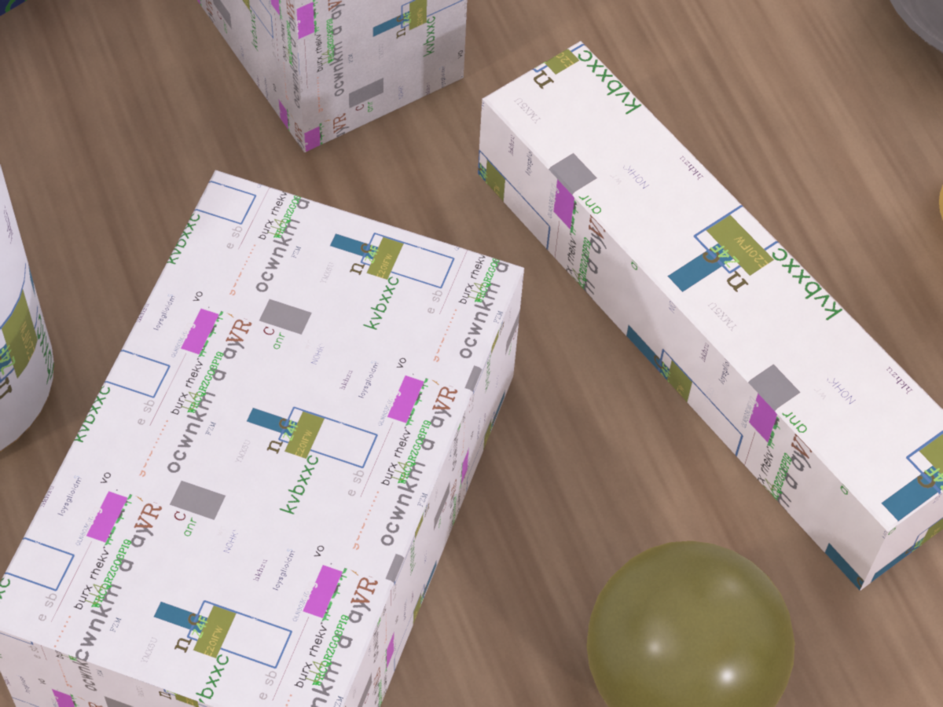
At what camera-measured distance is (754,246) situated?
61.5 cm

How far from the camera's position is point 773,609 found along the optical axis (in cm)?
54.8

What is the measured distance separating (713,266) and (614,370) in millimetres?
51

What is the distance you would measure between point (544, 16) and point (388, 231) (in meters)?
0.157

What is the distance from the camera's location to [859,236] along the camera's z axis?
66.9cm

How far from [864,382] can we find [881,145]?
0.413 feet

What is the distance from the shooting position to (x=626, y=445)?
627 millimetres

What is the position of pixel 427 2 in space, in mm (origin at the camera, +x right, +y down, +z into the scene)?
(-14, -111, 650)

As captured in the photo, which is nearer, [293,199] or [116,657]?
[116,657]

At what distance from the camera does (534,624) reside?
596mm

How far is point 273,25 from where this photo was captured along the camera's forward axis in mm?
643

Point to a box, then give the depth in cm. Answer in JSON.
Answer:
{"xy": [720, 311], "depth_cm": 60.3}

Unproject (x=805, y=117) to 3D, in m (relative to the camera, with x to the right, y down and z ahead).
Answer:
(0.113, -0.080, 0.693)

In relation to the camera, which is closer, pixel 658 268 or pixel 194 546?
pixel 194 546

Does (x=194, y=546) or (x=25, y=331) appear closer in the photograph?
(x=194, y=546)

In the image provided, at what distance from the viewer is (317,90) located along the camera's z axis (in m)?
0.654

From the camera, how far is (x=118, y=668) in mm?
517

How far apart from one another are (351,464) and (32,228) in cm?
17.1
